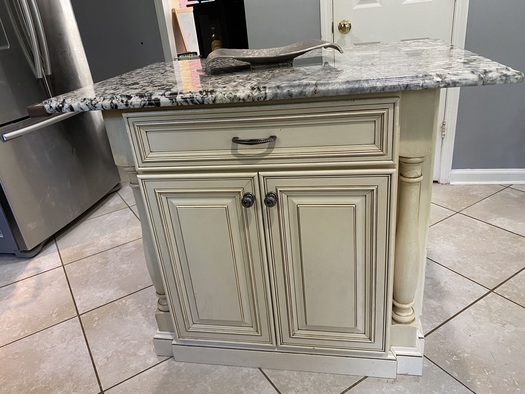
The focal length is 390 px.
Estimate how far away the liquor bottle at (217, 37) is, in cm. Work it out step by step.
Edge pixels: (212, 26), (216, 49)
Real span ≈ 15.6 cm
Span in the image = √((216 − 212)² + (49 − 26)²) = 23 px
Distance = focal length × real span / span in the image = 390 × 15.6 / 23 = 264.5 cm
